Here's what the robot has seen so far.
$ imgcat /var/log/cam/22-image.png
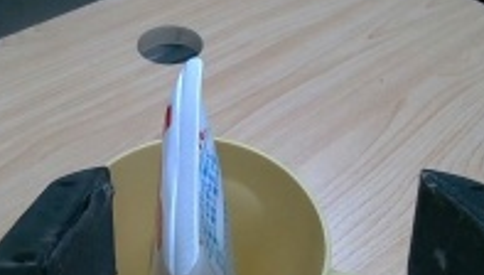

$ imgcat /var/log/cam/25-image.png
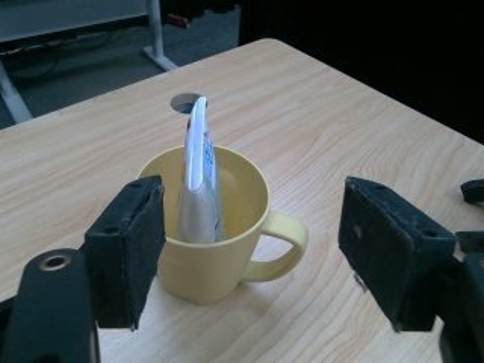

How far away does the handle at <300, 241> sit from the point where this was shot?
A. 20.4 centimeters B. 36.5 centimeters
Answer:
A
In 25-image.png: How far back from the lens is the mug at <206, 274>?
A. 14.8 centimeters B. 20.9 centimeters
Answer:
B
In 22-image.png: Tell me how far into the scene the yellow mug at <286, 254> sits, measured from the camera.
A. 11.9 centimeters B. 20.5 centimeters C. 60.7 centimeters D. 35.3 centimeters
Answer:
B
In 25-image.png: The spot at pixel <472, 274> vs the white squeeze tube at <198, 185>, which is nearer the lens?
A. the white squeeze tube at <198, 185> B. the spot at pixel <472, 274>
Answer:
B
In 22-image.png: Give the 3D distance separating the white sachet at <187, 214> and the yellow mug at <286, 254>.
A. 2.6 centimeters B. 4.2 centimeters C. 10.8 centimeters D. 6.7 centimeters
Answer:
C
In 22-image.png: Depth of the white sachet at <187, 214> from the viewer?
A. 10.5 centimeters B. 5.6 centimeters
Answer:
A
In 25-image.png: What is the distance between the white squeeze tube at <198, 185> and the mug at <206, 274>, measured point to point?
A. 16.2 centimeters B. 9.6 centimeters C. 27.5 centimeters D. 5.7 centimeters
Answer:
B
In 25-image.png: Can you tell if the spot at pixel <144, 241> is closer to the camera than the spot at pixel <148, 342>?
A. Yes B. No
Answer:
A
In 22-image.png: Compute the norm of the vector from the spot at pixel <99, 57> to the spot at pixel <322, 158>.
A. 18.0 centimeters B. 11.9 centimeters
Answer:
A
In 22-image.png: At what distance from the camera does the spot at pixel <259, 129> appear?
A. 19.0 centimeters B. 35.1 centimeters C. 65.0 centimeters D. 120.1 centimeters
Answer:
B
